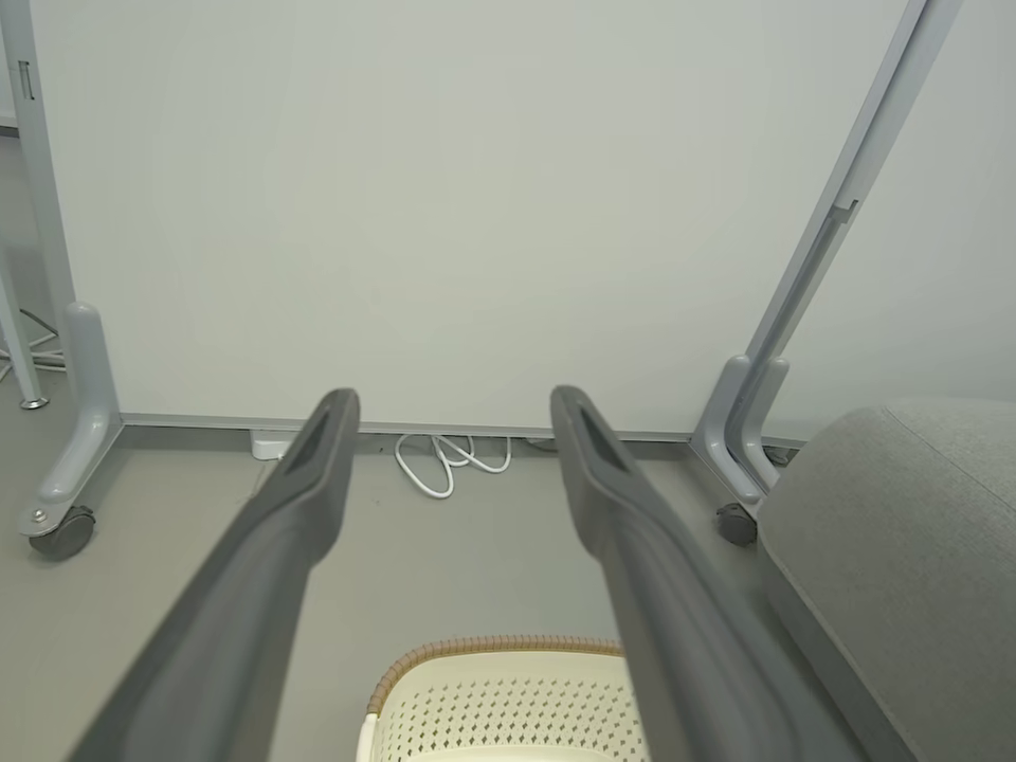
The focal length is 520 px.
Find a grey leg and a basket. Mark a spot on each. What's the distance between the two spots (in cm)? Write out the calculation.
Grey leg: at (97, 427), depth ≈ 67.7 cm
Basket: at (521, 700), depth ≈ 46.6 cm
Offset in the image plane ≈ 58.8 cm
Depth offset = 67.7 - 46.6 = 21.1 cm
Distance = sqrt(offset in the image plane^2 + depth offset^2) = sqrt(58.8^2 + 21.1^2) = 62.5 cm
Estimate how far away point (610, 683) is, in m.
0.461
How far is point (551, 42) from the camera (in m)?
0.564
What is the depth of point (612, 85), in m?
0.596
